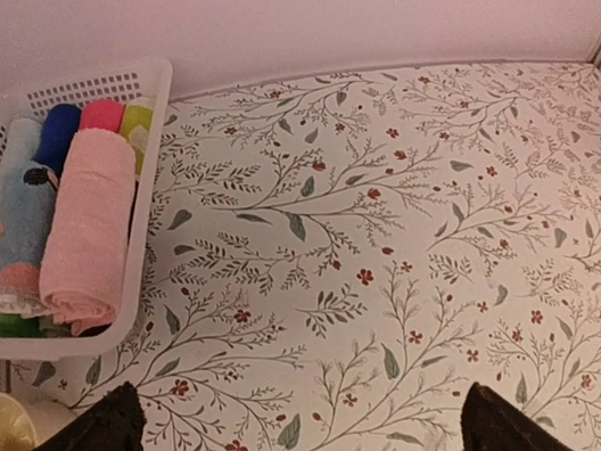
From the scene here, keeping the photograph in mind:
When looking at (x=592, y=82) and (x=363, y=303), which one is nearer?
(x=363, y=303)

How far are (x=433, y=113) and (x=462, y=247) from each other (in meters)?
0.219

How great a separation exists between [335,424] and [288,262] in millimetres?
165

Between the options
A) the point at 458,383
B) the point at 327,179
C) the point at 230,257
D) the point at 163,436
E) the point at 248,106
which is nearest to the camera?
the point at 163,436

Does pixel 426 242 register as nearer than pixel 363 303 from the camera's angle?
No

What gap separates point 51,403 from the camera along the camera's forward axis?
0.285m

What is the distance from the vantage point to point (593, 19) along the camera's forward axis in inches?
22.86

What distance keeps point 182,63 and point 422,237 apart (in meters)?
0.395

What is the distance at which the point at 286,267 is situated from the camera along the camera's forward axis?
38.9 centimetres

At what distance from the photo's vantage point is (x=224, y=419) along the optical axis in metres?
0.309

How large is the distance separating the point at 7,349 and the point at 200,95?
0.421m

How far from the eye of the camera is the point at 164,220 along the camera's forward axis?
41.6 centimetres

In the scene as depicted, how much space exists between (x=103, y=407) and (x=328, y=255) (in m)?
0.328

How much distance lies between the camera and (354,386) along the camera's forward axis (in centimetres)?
32.7

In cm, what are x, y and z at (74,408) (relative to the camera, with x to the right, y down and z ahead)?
(-21.6, 17.7, 30.2)

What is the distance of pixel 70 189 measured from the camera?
0.903 feet

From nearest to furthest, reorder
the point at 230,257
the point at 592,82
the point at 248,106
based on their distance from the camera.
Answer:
the point at 230,257 < the point at 248,106 < the point at 592,82

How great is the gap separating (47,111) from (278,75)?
340 mm

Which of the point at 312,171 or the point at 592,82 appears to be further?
the point at 592,82

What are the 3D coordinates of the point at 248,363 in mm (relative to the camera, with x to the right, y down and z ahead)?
(-47, 126, 337)

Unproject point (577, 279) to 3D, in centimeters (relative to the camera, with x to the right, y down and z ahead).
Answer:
(33.2, 6.7, 38.2)

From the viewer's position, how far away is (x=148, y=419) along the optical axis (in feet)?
1.020

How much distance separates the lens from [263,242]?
1.327 ft
